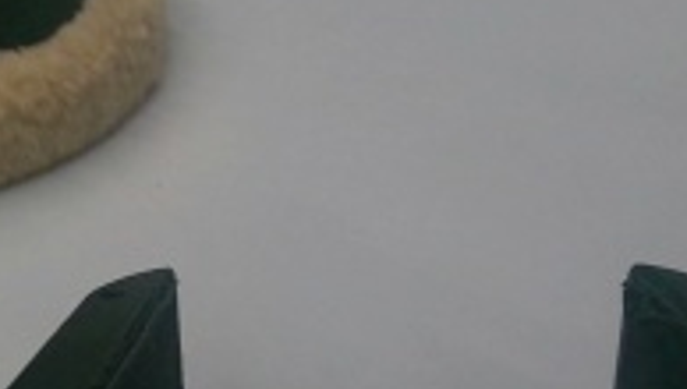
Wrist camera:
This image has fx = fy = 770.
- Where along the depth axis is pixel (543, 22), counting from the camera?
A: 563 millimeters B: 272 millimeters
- B
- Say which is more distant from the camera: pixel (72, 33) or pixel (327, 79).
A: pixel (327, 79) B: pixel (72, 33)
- A
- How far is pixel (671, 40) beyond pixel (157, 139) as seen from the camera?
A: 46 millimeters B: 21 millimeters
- A
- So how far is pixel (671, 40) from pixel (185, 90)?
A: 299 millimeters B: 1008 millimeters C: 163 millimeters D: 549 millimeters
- C
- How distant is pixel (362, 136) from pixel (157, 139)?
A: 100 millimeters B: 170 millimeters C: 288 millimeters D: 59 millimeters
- D
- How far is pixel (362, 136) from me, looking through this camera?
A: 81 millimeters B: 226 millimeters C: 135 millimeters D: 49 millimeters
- B
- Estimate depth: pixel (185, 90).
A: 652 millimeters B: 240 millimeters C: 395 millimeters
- B
